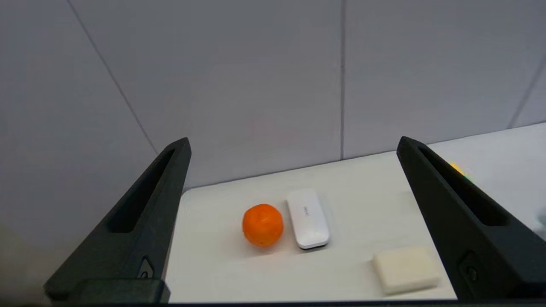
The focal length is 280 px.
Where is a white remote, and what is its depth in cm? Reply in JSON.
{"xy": [309, 224], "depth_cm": 51.0}
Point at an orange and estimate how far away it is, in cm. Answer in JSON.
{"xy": [262, 218], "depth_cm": 48.8}
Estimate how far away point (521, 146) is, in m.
0.61
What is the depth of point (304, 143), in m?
0.62
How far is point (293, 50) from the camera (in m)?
0.47
